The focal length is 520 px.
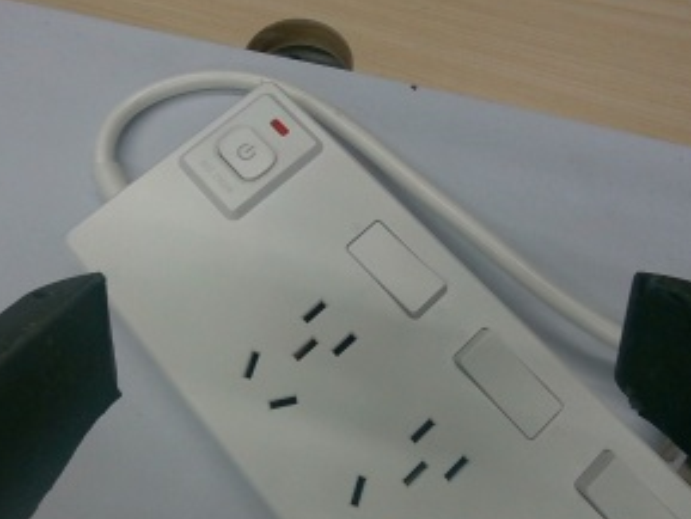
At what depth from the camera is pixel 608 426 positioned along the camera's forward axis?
142mm

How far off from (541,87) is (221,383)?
7.32 inches

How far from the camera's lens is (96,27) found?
0.206m

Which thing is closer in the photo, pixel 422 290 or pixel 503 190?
pixel 422 290

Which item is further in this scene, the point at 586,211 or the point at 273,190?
the point at 586,211

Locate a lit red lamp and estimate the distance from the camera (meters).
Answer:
[280, 125], 0.165 meters

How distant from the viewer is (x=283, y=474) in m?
0.137

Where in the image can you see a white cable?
(477,228)

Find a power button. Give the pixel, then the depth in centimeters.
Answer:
[242, 156], 16.1 centimeters

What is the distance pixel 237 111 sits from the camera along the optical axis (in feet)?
0.551

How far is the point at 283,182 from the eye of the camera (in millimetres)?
161

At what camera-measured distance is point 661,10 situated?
0.246 metres

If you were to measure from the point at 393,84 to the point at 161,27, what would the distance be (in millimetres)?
116

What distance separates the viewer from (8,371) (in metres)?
0.061

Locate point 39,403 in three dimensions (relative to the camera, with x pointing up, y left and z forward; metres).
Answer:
(-0.019, 0.041, 0.067)

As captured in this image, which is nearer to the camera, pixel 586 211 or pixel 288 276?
pixel 288 276

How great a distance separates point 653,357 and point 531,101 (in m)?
0.170

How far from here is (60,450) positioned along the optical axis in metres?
0.072

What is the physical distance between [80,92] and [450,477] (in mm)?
190

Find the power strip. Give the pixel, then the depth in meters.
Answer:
[371,367], 0.145 meters

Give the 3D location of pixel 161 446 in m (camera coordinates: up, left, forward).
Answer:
(-0.059, 0.058, 0.161)
